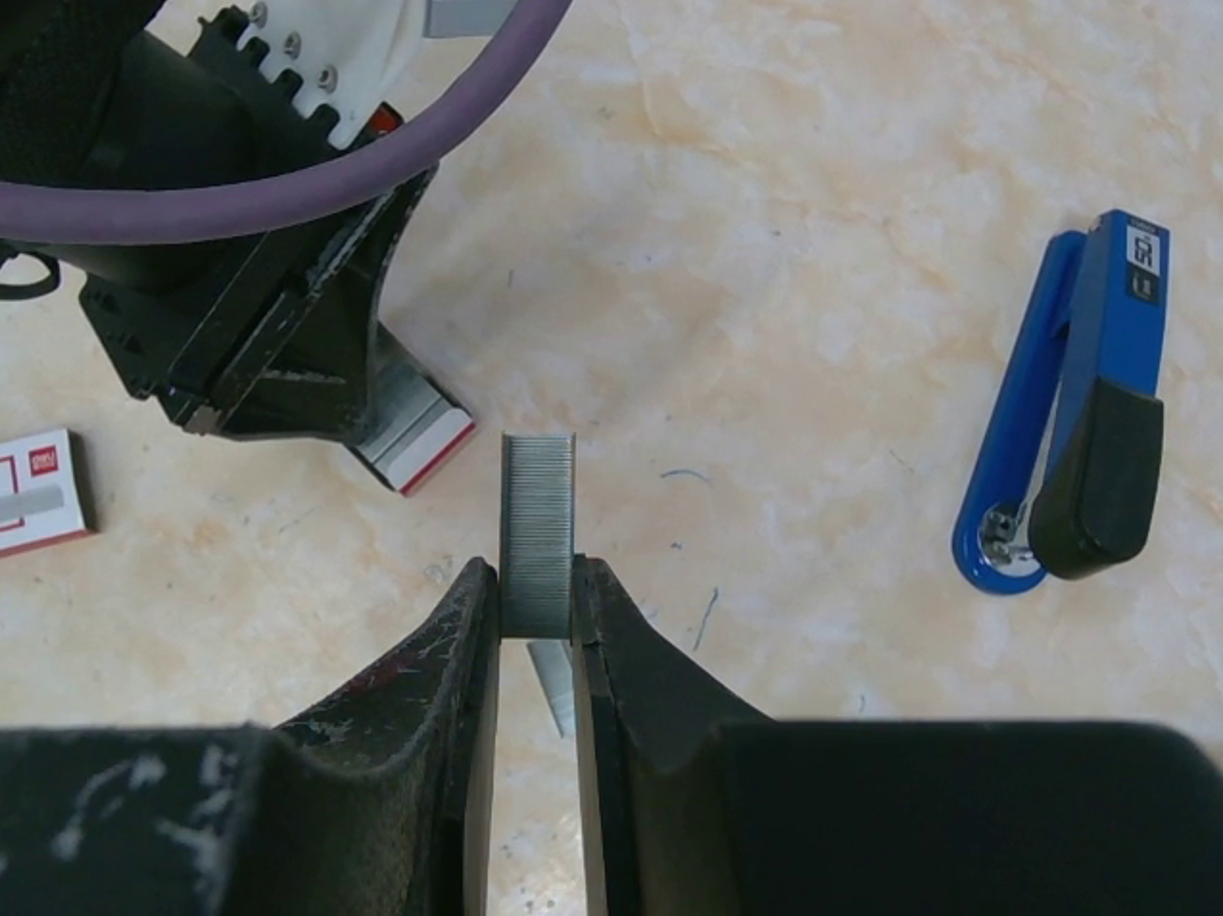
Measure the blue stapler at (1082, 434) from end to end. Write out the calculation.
True size: about 14.5 cm
Endpoints: (1032, 588), (1151, 223)
Size in the image = sqrt((1151 - 1032)^2 + (588 - 223)^2) = 384 px
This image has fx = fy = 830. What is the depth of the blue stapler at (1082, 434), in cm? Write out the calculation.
Depth = focal length * true size / size in the image = 830 * 14.5 / 384 = 31.3 cm
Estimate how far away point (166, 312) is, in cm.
20.7
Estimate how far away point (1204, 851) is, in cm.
3.1
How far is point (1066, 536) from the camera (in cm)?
26.5
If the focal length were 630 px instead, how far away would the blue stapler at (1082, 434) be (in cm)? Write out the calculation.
Depth = focal length * true size / size in the image = 630 * 14.5 / 384 = 23.8 cm
